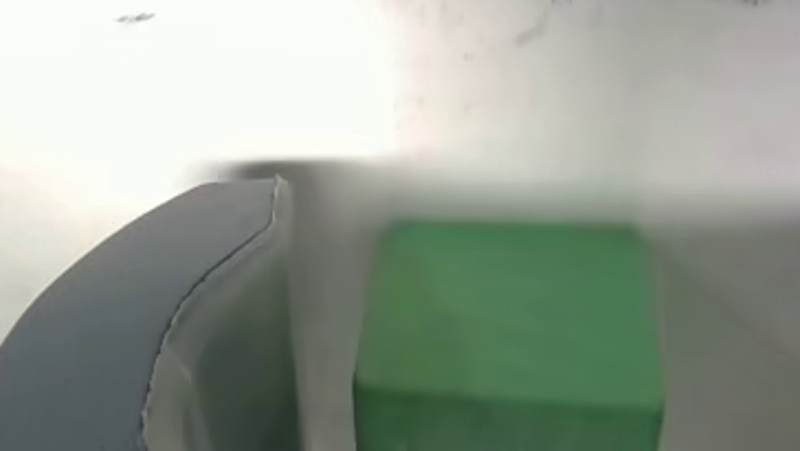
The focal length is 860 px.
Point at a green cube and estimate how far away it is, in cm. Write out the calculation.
Location: (510, 377)
Opposite edges: (358, 355), (662, 405)
Apparent size = √((662 − 358)² + (405 − 355)²) = 308 px
Real size ≈ 3.9 cm
Distance from the camera = focal length × real size ÷ apparent size = 860 × 3.9 ÷ 308 = 10.9 cm
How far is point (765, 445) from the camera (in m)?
0.155
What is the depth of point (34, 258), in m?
0.167
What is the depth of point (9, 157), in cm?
15.4
